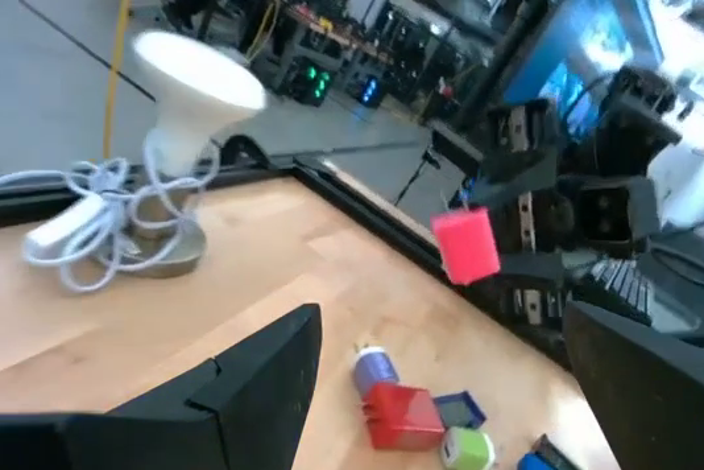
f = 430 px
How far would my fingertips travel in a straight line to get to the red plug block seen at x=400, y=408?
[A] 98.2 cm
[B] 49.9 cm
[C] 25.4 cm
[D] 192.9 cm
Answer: C
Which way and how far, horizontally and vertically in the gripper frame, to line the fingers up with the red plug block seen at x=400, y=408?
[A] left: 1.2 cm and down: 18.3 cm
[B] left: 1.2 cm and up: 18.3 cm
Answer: A
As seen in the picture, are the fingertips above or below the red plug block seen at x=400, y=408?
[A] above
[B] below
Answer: A
